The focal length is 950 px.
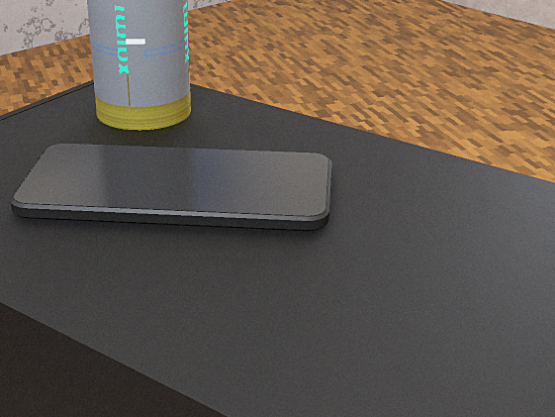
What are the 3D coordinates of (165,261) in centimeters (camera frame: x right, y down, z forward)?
(-5.1, 2.4, 43.5)

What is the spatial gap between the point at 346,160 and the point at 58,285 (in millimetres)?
189

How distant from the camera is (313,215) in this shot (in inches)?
18.08

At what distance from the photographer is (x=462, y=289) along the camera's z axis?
0.418 metres

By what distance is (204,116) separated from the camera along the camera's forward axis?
1.938ft

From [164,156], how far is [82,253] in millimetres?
96

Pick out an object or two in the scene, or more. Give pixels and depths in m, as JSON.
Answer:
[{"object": "phone", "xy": [177, 187], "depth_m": 0.484}]

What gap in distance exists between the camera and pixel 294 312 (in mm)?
400

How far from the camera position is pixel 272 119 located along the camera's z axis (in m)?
0.587

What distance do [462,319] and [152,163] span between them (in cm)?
19.5

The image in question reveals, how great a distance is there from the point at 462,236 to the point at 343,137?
12.8cm

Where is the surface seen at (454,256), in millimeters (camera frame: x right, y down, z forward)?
(82, 22, 443)

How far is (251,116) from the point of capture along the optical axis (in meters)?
0.591

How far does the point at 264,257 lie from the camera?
44.0cm

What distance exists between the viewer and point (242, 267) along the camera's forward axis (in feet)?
1.415
